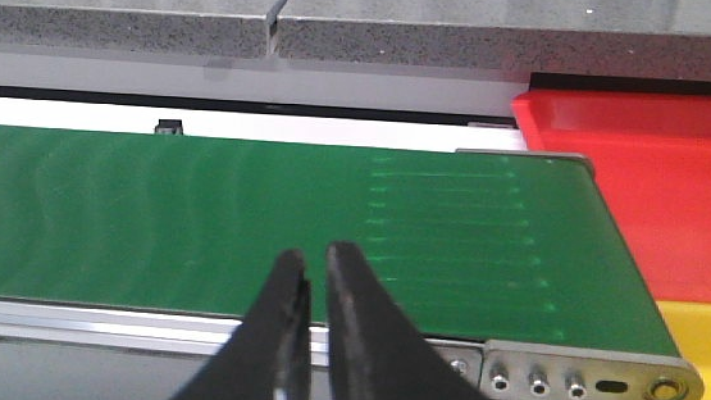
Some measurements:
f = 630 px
Lateral offset direction of the yellow tray at <694, 323> relative to the TCP: left or right? -> Right
How far does the arm still need to advance before the fingertips are even with the yellow tray at <694, 323> in cm? -> 16.8 centimeters
